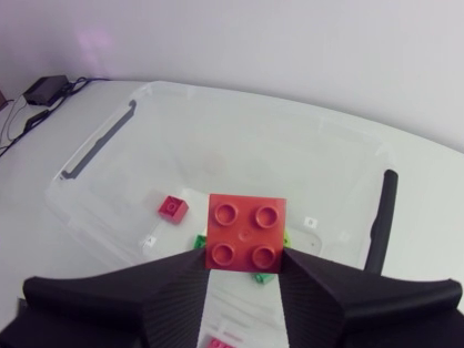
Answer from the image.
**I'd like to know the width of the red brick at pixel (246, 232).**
~3.1 cm.

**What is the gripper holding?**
A red toy brick

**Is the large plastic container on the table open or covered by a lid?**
Open, with no lid on

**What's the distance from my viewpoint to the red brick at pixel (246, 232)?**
~10.1 cm.

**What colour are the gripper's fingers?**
The gripper's fingers are black.

